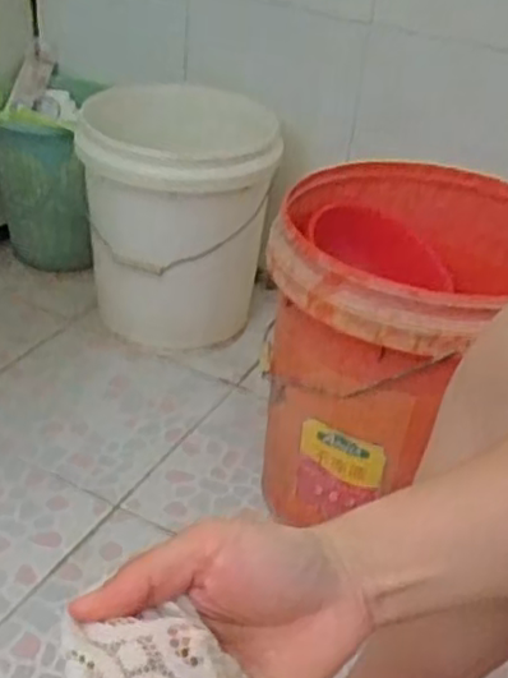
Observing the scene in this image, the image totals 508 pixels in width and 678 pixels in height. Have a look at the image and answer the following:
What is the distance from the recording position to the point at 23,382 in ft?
3.678

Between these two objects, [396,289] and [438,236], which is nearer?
[396,289]

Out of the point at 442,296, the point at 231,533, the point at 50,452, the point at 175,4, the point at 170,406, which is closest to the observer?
the point at 231,533

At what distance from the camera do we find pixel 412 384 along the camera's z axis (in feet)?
2.447

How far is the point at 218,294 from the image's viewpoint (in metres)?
1.159

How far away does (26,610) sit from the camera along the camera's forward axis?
81.2cm

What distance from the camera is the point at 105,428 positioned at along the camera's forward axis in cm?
109.0

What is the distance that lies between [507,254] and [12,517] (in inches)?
25.08

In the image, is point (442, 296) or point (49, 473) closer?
point (442, 296)

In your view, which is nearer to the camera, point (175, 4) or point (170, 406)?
point (170, 406)

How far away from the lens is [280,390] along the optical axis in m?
0.862

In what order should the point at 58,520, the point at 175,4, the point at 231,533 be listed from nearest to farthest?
the point at 231,533, the point at 58,520, the point at 175,4

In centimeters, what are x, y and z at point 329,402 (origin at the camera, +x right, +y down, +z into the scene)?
(7.4, 6.5, 79.5)

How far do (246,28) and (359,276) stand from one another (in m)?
0.671

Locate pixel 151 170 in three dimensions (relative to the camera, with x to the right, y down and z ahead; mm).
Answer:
(-131, -208, 1038)

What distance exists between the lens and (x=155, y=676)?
284 millimetres

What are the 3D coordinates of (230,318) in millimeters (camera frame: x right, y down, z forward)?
(-36, -26, 1191)

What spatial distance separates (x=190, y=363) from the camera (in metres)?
1.195

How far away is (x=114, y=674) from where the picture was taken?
0.280 metres

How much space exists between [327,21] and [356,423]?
67.2 centimetres

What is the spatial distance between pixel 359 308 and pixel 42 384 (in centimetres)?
57.3

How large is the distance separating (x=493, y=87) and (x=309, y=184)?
396mm

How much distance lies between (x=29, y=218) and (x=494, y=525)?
3.488ft
